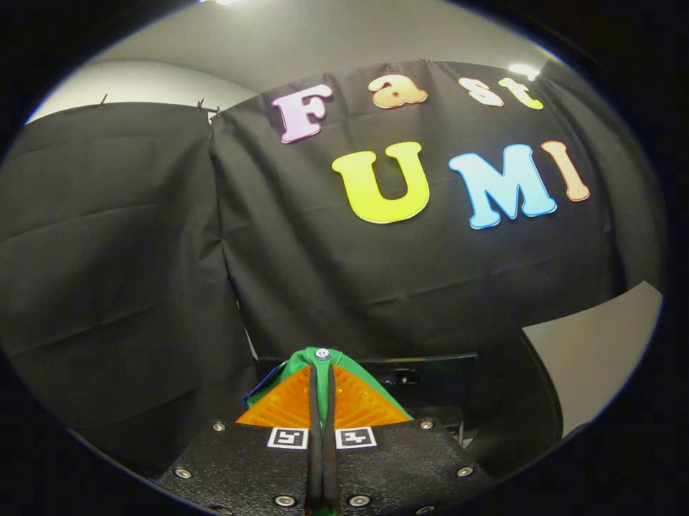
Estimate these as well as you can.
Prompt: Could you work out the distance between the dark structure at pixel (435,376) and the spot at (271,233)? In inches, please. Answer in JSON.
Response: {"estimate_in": 28.1}

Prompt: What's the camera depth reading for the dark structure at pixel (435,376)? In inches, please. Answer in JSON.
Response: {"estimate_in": 10.6}

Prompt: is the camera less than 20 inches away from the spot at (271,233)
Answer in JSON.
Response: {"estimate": false}

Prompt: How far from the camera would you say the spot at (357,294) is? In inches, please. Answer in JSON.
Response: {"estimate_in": 31.5}

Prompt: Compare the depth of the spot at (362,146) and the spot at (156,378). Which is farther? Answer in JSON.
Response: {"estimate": "spot at (362,146)"}

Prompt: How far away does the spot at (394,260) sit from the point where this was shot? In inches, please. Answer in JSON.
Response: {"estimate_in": 30.9}

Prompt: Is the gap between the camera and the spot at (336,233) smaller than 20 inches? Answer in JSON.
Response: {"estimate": false}

